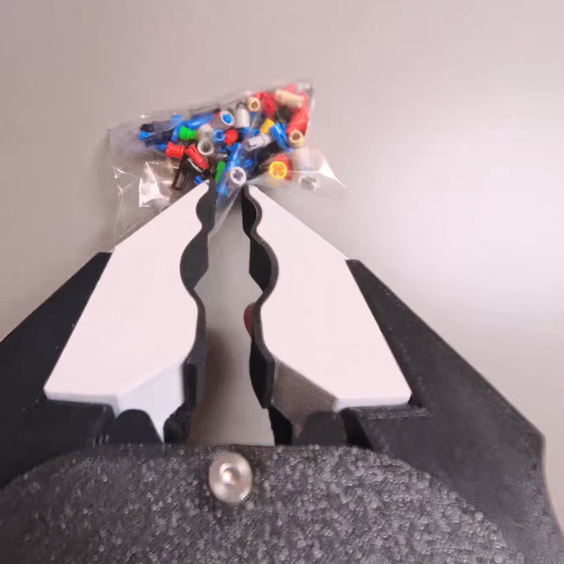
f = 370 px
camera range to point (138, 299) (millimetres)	80
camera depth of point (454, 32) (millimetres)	183
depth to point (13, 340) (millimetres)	69
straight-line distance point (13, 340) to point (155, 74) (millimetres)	168
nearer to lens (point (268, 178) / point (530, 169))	point (268, 178)
